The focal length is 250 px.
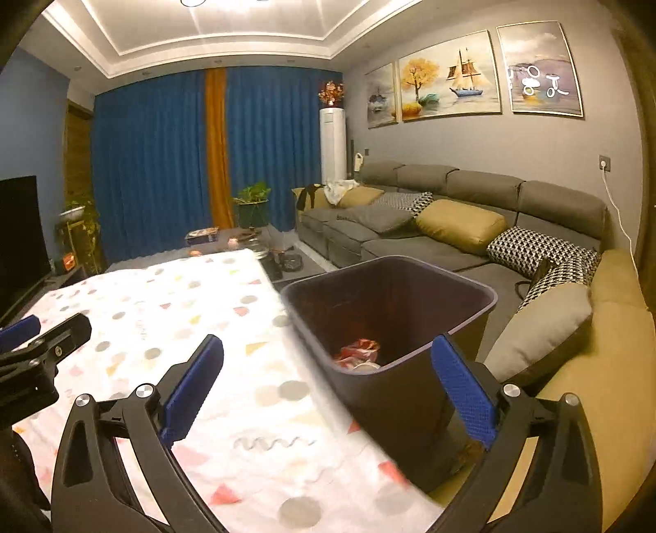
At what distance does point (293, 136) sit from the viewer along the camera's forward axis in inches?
122.49

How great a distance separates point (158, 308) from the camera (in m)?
0.394

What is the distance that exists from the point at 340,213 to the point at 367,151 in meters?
1.340

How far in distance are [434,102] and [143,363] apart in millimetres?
2590

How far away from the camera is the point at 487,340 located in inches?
24.54

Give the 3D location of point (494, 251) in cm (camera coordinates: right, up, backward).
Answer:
(93.7, 9.6, -118.6)

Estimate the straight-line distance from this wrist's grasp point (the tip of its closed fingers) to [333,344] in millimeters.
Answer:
306

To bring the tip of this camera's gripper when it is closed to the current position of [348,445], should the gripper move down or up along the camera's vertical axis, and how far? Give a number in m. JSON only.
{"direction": "down", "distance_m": 0.117}

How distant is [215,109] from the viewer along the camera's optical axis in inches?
100.61

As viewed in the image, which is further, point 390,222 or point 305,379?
point 390,222

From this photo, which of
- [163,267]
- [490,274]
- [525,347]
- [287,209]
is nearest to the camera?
[525,347]

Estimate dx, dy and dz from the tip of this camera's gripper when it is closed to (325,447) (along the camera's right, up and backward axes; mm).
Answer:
(-1, -119, -52)

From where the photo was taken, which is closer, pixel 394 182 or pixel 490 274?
pixel 490 274

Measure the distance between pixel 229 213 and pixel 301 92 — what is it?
6.504 feet

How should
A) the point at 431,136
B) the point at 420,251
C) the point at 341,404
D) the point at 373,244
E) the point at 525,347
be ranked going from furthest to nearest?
the point at 431,136, the point at 373,244, the point at 420,251, the point at 525,347, the point at 341,404

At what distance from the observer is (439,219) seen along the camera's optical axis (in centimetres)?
156.9

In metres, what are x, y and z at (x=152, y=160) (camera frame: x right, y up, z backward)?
(-2.182, 1.359, -2.422)

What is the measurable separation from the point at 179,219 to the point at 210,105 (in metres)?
1.538

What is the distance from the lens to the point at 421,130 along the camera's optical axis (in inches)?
82.18

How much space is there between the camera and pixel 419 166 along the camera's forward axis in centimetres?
208.5

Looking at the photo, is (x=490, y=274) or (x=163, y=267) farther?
(x=490, y=274)

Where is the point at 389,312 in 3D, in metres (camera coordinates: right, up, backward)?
(0.116, -0.080, -0.448)

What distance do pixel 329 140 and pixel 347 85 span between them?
1.002 meters

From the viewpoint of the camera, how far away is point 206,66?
2.196 meters

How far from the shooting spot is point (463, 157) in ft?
5.704

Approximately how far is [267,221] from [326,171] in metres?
2.126

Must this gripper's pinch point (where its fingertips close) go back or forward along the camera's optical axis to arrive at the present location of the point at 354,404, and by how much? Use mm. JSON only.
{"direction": "forward", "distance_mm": 78}
